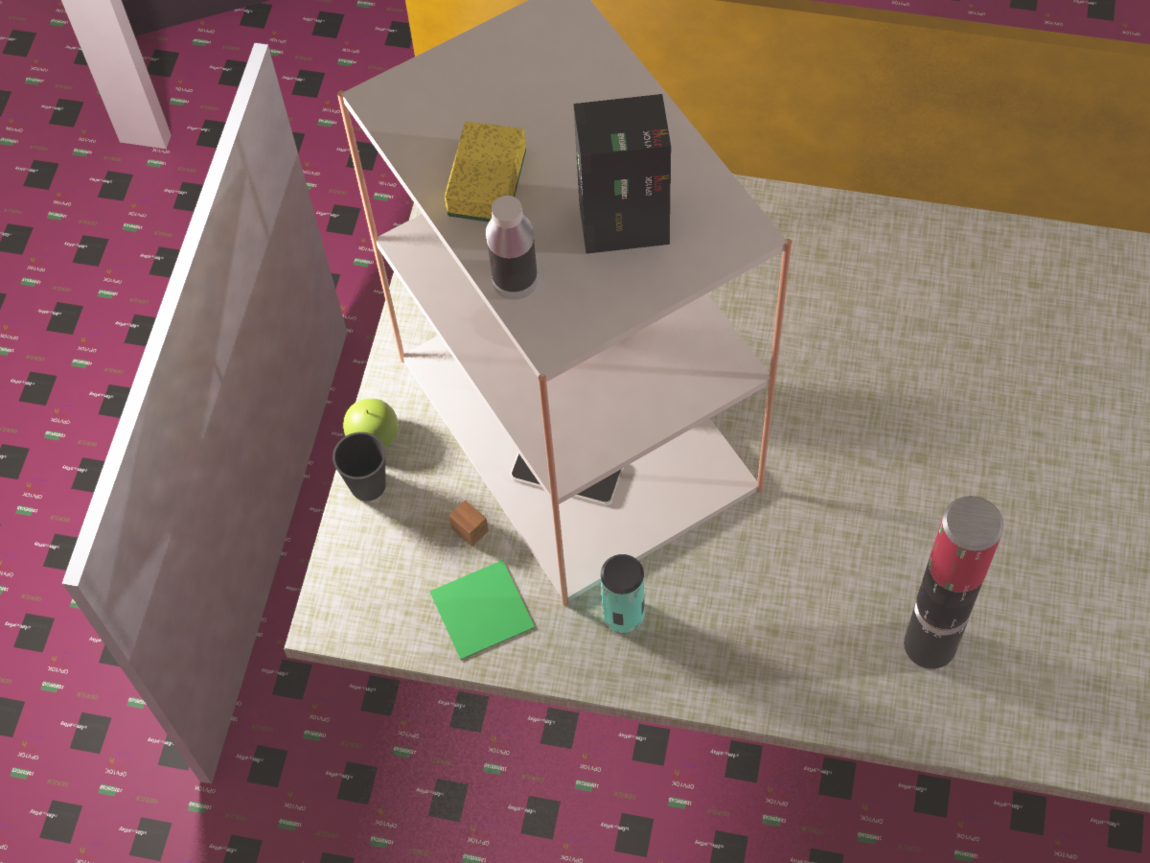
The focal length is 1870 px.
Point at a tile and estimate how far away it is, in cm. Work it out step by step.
Position in the image: (481, 609)
Endpoints: (444, 625), (518, 593)
Apparent size = √((518 − 444)² + (625 − 593)²) = 81 px
Actual size ≈ 10.3 cm
Depth = focal length × actual size / apparent size = 1870 × 10.3 / 81 = 237.8 cm
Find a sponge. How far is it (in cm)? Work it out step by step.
Position in the image: (484, 169)
Endpoints: (473, 219), (497, 126)
Apparent size = √((497 − 473)² + (219 − 126)²) = 96 px
Actual size ≈ 10.6 cm
Depth = focal length × actual size / apparent size = 1870 × 10.6 / 96 = 206.5 cm
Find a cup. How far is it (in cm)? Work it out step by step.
Position in the image: (361, 464)
Endpoints: (359, 431), (359, 499)
Apparent size = 499 − 431 = 68 px
Actual size ≈ 8.8 cm
Depth = focal length × actual size / apparent size = 1870 × 8.8 / 68 = 242.0 cm
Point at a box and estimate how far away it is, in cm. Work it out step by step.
Position in the image: (623, 173)
Endpoints: (578, 176), (670, 171)
Apparent size = √((670 − 578)² + (176 − 171)²) = 92 px
Actual size ≈ 9.1 cm
Depth = focal length × actual size / apparent size = 1870 × 9.1 / 92 = 185.0 cm
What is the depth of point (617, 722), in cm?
302.6
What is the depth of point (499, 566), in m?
2.42
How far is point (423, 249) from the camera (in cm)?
230.6
